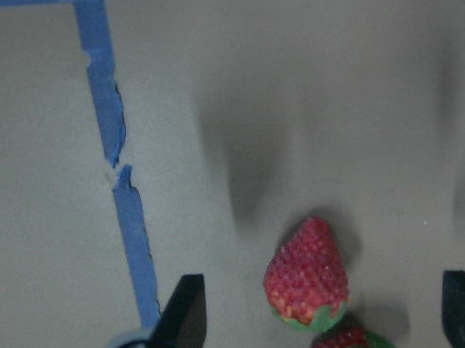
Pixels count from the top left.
**Give the distance from the end effector fingertips to the strawberry near x=304, y=279.**
0.4 in.

